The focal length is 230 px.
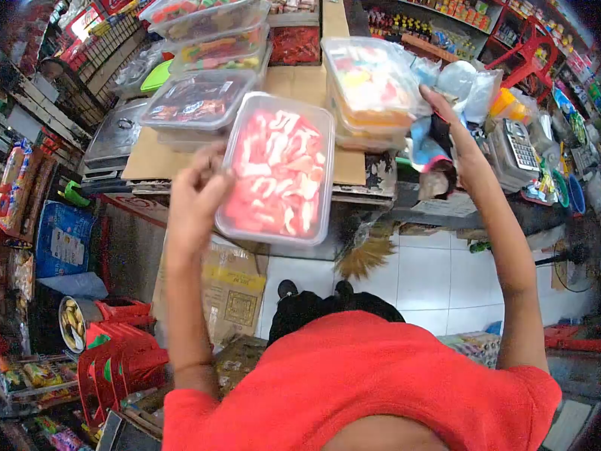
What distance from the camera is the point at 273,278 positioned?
1.35 metres

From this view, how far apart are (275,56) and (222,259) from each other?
123.4cm

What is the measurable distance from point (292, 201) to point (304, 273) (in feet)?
3.67

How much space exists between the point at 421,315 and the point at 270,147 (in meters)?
1.38

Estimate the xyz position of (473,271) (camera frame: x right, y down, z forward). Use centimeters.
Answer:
(120.6, 31.1, 124.7)

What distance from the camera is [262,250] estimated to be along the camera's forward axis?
4.374 feet

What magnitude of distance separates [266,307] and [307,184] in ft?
3.93

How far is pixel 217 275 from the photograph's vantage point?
138.0 centimetres

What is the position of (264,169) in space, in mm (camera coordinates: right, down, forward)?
(-38, -60, 240)

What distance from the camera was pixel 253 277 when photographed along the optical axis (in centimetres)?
135.0

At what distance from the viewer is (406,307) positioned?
4.061ft

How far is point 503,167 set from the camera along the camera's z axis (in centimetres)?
52.9

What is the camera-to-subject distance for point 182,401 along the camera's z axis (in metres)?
0.17

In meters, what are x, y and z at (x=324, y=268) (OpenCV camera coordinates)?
(0.141, 0.249, 1.316)

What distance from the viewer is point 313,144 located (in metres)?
0.25

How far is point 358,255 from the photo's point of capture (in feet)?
4.29
